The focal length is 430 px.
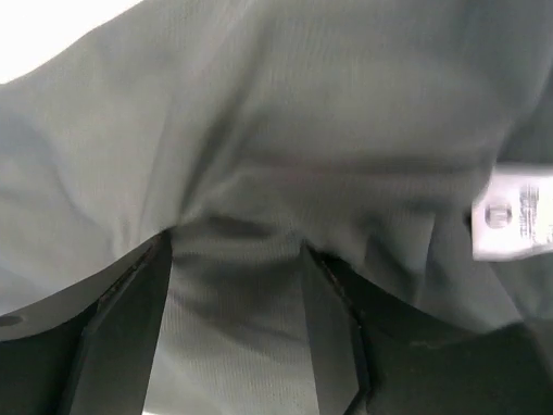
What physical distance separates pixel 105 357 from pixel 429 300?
0.103 metres

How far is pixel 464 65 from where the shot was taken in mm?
111

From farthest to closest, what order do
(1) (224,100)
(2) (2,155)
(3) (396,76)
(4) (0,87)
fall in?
1. (2) (2,155)
2. (4) (0,87)
3. (1) (224,100)
4. (3) (396,76)

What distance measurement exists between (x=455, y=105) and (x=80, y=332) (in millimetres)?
104

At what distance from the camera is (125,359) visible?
0.319 feet

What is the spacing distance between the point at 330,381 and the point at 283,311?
73 millimetres

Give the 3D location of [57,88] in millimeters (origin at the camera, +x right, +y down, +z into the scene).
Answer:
(-84, -45, 156)

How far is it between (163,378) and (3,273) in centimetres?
10.7

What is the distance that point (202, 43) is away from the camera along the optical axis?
0.429ft

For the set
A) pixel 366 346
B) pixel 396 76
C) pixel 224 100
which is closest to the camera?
pixel 366 346

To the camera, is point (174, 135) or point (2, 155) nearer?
point (174, 135)

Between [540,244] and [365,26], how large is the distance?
78mm

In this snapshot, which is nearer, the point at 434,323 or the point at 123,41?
the point at 434,323

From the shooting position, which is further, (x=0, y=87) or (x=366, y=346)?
(x=0, y=87)

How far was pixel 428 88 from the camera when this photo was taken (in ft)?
0.375

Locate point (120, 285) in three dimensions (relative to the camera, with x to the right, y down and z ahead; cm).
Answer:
(-3.6, 1.8, 9.6)

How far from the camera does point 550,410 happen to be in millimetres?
34

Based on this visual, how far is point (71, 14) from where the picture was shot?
0.132 metres

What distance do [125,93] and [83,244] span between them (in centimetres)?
8.6

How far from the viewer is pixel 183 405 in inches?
8.84

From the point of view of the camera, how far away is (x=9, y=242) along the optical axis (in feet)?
0.704

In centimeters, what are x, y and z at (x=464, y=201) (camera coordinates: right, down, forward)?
(5.5, -0.2, 12.6)

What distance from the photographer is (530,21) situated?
0.337ft
